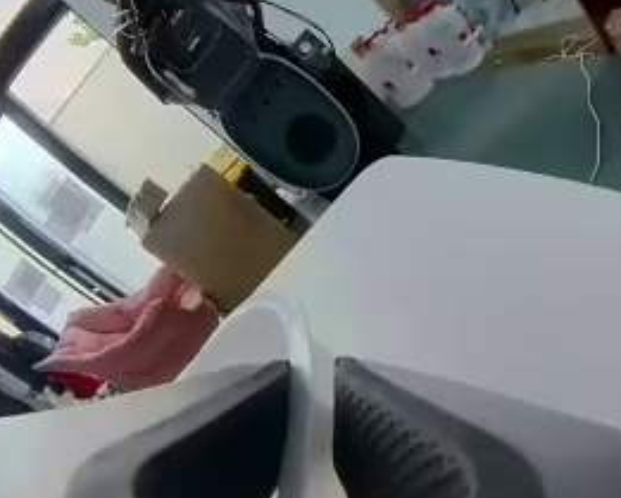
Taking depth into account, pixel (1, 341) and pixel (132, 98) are 2.33 m apart.
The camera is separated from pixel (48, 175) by 2.58 m.
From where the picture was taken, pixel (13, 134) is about 2.39 m away.
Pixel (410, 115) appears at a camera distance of 2.12 m.
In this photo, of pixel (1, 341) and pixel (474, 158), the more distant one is pixel (1, 341).
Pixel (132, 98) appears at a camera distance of 2.56 m.
